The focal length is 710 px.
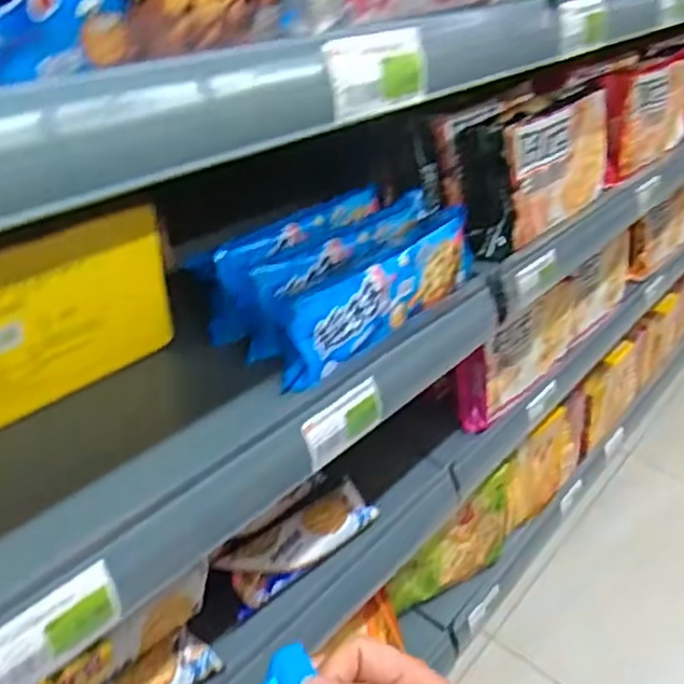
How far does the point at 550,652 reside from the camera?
113.6 centimetres

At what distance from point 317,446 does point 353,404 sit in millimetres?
46

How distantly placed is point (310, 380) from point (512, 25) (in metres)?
0.305

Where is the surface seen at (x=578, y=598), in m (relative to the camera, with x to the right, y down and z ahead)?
(0.387, 0.419, 1.158)

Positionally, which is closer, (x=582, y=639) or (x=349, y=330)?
(x=349, y=330)

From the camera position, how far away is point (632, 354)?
120.9cm

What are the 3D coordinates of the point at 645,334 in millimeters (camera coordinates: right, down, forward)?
(529, -13, 1236)

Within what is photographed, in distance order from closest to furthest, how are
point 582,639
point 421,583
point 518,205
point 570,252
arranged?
point 518,205 < point 570,252 < point 421,583 < point 582,639

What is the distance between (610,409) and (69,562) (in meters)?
0.978

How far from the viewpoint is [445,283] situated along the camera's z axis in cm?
61.5

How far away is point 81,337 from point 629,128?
2.160 feet

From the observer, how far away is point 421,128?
67.8cm

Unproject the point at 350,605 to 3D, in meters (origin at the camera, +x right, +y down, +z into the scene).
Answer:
(0.008, 0.256, 0.689)

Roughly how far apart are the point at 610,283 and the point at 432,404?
0.351 m

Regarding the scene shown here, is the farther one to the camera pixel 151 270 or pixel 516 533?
pixel 516 533

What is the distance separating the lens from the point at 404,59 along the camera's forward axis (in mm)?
412

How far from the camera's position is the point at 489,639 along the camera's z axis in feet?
3.536

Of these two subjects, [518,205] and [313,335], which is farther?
[518,205]

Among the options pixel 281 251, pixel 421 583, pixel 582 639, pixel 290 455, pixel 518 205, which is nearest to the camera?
pixel 290 455

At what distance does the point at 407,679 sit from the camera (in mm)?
312

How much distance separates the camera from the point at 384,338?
1.839ft

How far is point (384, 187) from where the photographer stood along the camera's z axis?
72.8cm

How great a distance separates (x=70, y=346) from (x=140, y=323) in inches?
2.18
